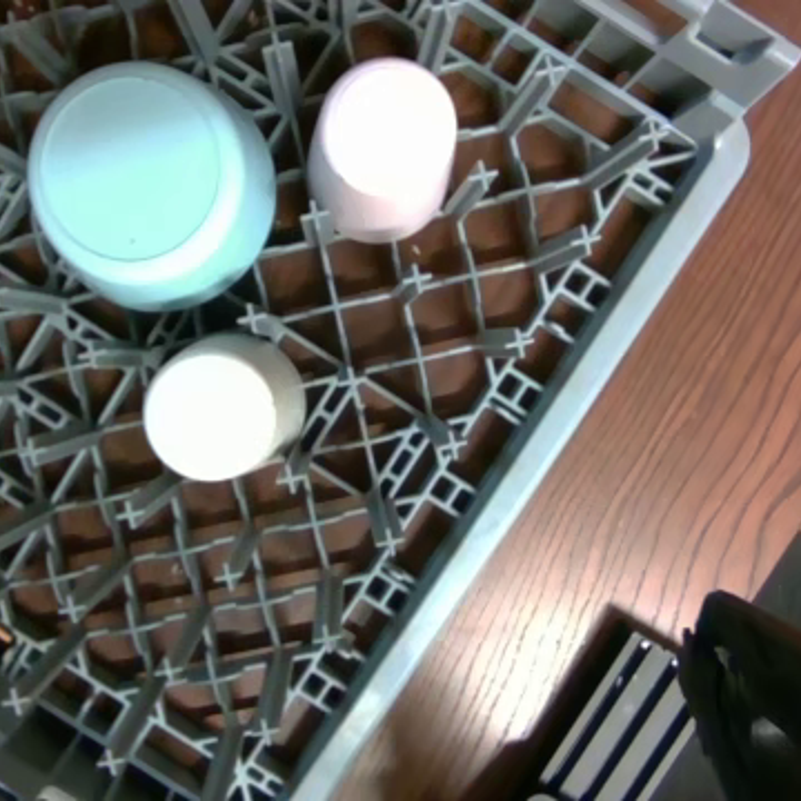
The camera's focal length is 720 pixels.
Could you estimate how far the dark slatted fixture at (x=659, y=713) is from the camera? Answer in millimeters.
Approximately 414 mm.

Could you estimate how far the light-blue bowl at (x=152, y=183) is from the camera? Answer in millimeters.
Approximately 319 mm.

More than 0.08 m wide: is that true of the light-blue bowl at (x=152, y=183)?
Yes

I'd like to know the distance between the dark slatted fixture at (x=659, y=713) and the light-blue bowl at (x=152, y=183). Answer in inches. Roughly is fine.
Roughly 16 in in a straight line.

